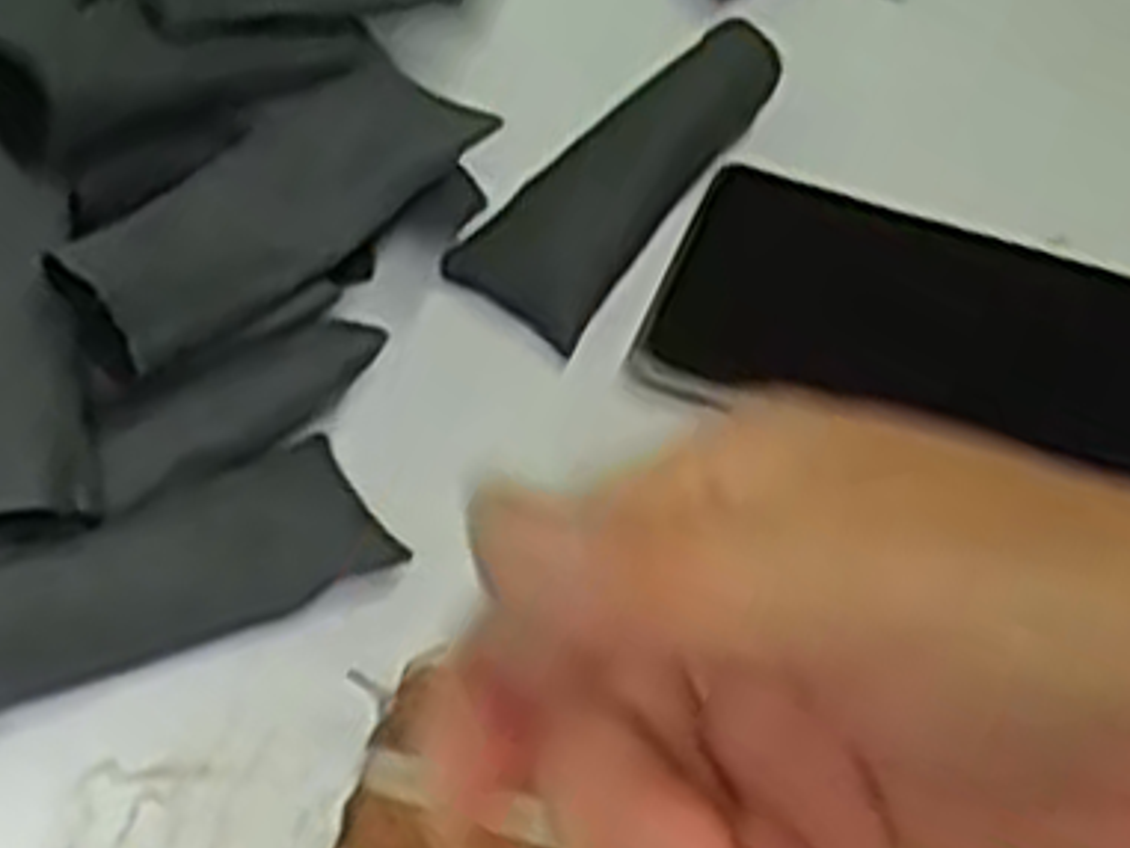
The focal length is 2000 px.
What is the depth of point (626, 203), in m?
0.518
